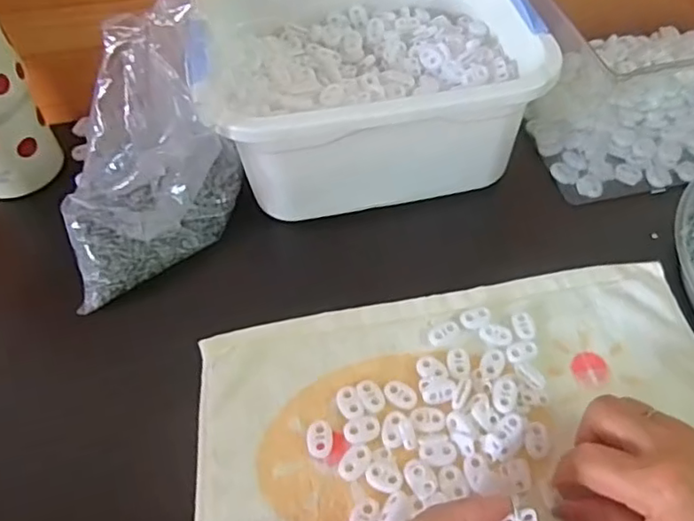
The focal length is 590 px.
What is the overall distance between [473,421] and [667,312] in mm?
166

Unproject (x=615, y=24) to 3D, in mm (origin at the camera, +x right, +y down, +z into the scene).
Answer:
(299, -263, 622)

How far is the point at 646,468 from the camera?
10.73 inches

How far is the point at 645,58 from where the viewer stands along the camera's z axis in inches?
20.98

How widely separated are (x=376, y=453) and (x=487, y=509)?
9.2cm

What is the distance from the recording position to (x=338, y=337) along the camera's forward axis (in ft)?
1.339

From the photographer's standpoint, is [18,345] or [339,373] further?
[18,345]

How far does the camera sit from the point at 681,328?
396mm

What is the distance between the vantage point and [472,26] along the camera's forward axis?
19.42 inches

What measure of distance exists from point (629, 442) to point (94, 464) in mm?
402

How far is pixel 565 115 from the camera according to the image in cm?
51.3

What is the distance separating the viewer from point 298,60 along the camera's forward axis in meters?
0.481

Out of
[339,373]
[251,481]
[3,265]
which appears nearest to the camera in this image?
[251,481]

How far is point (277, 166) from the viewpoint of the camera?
41.6 centimetres

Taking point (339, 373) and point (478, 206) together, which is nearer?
point (339, 373)

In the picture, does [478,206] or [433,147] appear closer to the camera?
[433,147]

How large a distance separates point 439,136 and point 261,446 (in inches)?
9.43

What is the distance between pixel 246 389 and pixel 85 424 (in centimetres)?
18.5

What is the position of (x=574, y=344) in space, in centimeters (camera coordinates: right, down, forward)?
(15.6, 5.7, 39.5)

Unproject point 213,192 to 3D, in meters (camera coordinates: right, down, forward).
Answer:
(-0.101, -0.052, 0.459)

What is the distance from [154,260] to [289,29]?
22.4cm

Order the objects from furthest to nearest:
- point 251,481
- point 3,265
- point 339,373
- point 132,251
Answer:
point 3,265
point 132,251
point 339,373
point 251,481

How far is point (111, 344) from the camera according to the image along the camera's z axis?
0.543m
